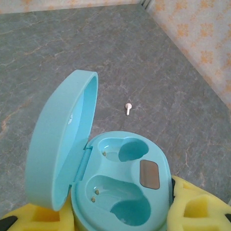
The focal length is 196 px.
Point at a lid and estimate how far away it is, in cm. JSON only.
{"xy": [60, 139], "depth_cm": 5.4}
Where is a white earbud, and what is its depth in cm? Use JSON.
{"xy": [128, 107], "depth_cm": 49.0}
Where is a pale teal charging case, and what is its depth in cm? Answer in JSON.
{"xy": [125, 183], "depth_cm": 7.7}
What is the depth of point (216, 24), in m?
0.67
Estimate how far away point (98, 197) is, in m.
0.07
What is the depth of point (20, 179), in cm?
33.0
